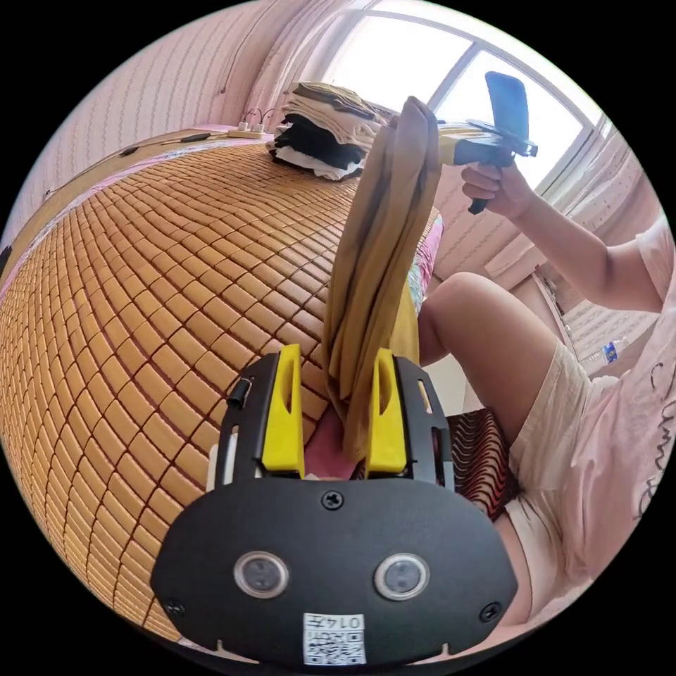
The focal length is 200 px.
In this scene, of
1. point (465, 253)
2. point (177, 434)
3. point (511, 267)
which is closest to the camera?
point (177, 434)

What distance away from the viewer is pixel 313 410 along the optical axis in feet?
0.55

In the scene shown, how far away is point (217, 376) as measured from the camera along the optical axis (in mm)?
150

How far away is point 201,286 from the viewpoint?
0.593 ft

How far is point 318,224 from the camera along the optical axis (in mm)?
318

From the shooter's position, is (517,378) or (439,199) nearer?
(517,378)

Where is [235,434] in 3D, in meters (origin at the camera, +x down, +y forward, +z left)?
(0.036, 0.067, 0.042)

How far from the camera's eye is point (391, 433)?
70 millimetres

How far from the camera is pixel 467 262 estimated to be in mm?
1299

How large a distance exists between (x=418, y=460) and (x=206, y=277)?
0.25 metres

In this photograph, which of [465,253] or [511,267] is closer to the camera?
[511,267]

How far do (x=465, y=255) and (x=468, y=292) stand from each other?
4.358 ft

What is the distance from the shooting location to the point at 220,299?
7.25 inches

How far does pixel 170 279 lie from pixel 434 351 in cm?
47.9

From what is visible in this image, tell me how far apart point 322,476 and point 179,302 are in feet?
0.72

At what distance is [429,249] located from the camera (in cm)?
46.5

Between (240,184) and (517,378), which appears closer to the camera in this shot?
(517,378)

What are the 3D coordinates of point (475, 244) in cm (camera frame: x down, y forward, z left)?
(-75.1, 117.9, -101.6)

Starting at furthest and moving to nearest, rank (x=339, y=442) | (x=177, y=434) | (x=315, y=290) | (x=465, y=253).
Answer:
1. (x=465, y=253)
2. (x=315, y=290)
3. (x=339, y=442)
4. (x=177, y=434)

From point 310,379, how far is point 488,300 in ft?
1.16

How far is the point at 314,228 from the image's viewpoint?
0.30 m

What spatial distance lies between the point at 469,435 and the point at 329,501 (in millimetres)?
368

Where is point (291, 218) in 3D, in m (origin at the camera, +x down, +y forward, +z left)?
(-0.221, 0.302, 0.086)
